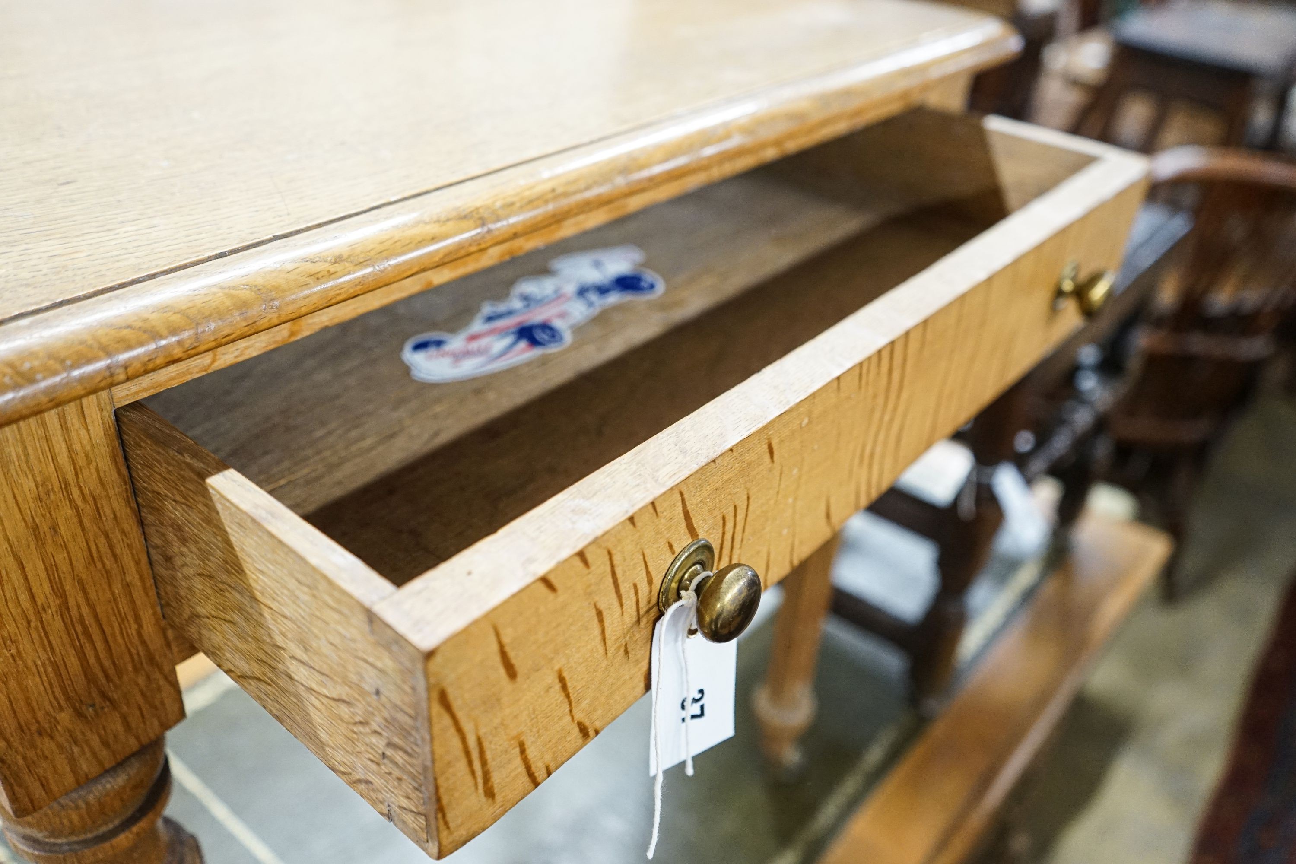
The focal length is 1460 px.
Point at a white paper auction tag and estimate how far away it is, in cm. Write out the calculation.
Position in the image: (697, 694)
Opposite edges: (682, 760), (692, 613)
Size in the image = sqrt((692 - 682)**2 + (760 - 613)**2) = 147 px
Real size ~ 6.5 cm
Distance from the camera = focal length * real size / size in the image = 1460 * 6.5 / 147 = 64.6 cm
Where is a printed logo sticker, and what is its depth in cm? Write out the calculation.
Position in the image: (533, 316)
Opposite edges: (411, 373), (642, 262)
Size in the image = sqrt((642 - 411)**2 + (373 - 262)**2) = 256 px
Real size ~ 15.0 cm
Distance from the camera = focal length * real size / size in the image = 1460 * 15.0 / 256 = 85.5 cm
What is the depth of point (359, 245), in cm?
58.9
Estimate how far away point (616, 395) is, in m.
0.78
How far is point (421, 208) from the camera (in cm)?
61.3
